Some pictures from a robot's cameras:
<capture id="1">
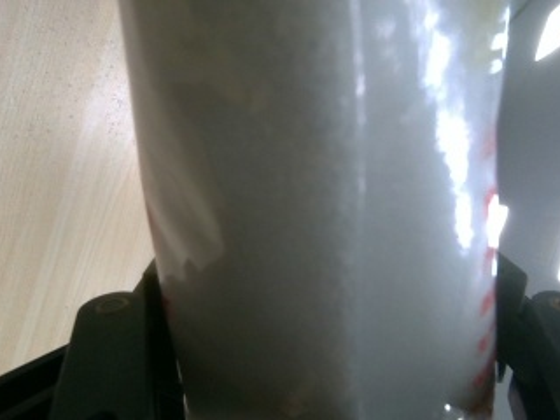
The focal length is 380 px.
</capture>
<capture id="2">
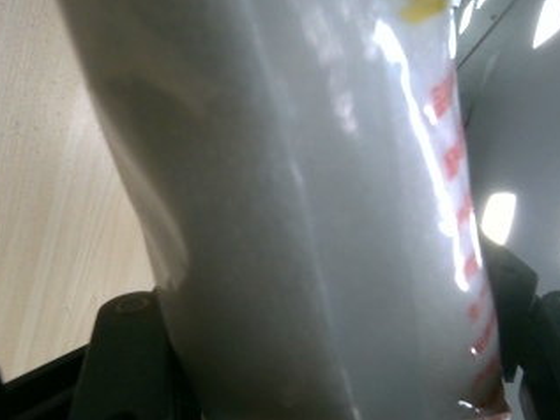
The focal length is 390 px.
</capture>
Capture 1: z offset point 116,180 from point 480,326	0.210 meters
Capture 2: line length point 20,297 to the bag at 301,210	0.233 meters
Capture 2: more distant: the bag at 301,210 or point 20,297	point 20,297
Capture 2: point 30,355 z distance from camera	0.248 meters
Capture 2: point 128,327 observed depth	0.069 meters
